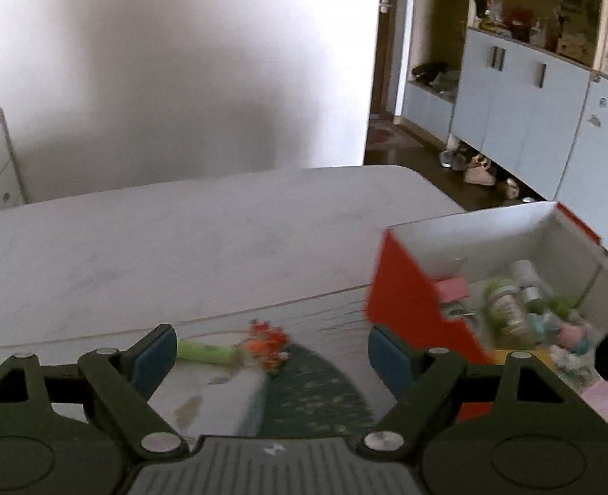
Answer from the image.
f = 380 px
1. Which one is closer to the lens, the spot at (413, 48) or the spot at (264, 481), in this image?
the spot at (264, 481)
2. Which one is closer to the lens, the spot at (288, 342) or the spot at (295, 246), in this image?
the spot at (288, 342)
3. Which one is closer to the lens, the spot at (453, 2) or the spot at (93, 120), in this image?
the spot at (93, 120)
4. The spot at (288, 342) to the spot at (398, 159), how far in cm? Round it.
roughly 223 centimetres
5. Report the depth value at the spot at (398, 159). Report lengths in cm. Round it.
roughly 239 centimetres
